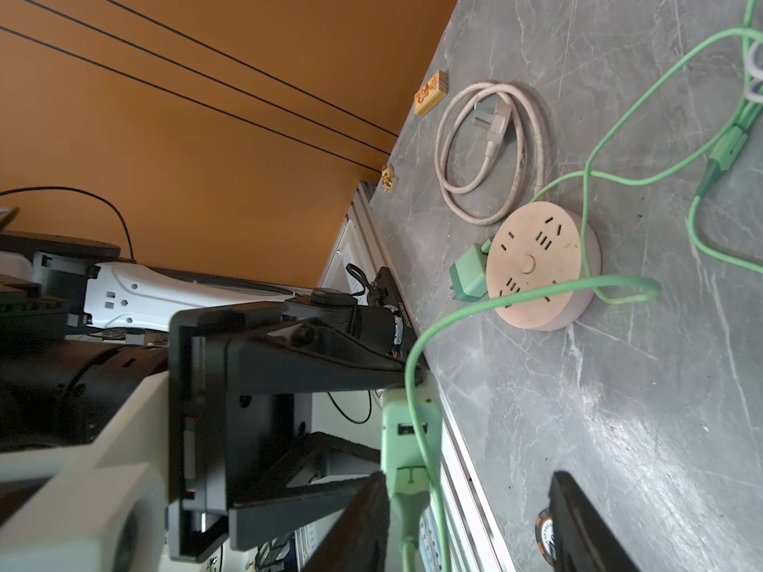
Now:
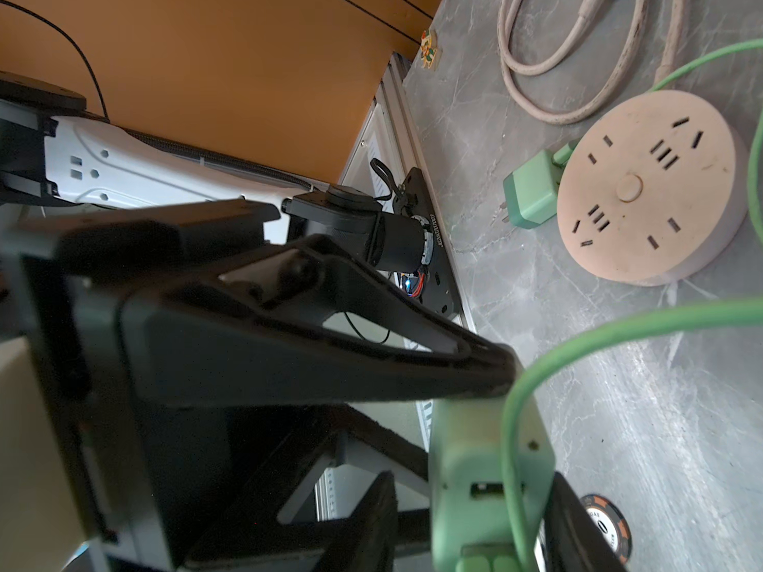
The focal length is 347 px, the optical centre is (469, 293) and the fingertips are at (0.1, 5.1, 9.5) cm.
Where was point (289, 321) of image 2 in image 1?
[304, 352]
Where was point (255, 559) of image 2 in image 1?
[276, 500]
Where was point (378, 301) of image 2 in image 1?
[349, 349]
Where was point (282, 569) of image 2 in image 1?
[290, 508]
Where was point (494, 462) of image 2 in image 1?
[407, 411]
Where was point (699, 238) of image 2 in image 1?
[571, 290]
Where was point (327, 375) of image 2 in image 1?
[323, 375]
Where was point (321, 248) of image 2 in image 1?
[315, 323]
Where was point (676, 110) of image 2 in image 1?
[545, 213]
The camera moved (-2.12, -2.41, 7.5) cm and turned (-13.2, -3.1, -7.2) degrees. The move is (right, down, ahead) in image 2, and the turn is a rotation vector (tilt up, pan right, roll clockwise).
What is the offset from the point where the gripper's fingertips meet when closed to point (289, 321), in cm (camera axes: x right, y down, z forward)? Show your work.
In image 1: (304, 352)
Lens distortion: small, but non-square pixels can throw off triangulation
Depth ≈ 7.7 cm
Right of the camera = (x - centre x) · depth / focal length = (289 - 469) · 7.7 / 347 = -4.0 cm
Down from the camera = (y - centre y) · depth / focal length = (321 - 293) · 7.7 / 347 = 0.6 cm
Offset = (right, down, depth) - fingertips = (-4.0, 0.6, 7.7) - (0.1, 5.1, 9.5) = (-4.1, -4.5, -1.8) cm
Would the fingertips close on that exact spot? no
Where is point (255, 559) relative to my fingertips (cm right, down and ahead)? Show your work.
In image 1: (276, 500)
Lens distortion: small
Without the rotation = (276, 500) rotated by (13.2, 3.1, 7.2) degrees = (299, 379)
Disparity in y = 379 - 559 = -180 px
Pixels from centre = 379 - 293 = 86 px
Depth = (focal length · move down - pixels from centre · move ahead) / disparity = (347 · (-2.41) - 86 · 7.5) / (-180) = (-836.27 - 645) / (-180) = -1481.27 / (-180) = 8.2 cm
Right of the camera ≈ -5.1 cm
Down from the camera ≈ 5.9 cm
Offset = (right, down, depth) - fingertips = (-5.1, 5.9, 8.2) - (0.1, 5.1, 9.5) = (-5.2, 0.8, -1.3) cm
Would the fingertips close on that exact spot? no
